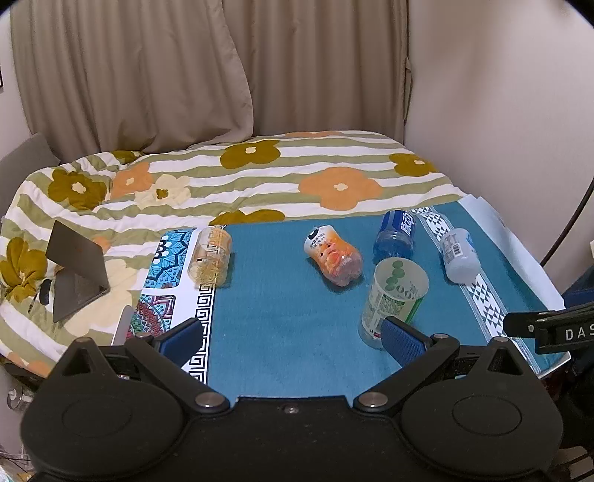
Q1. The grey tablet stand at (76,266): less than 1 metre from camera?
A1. yes

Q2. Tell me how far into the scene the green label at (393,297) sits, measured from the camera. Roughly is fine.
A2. 0.26 metres

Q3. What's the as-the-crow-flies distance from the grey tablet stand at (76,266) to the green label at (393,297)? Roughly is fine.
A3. 0.75 metres

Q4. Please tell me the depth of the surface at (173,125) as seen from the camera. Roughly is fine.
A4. 1.27 metres

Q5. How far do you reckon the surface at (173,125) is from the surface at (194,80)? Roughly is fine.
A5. 0.28 metres

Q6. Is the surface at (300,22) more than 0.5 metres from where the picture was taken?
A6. yes

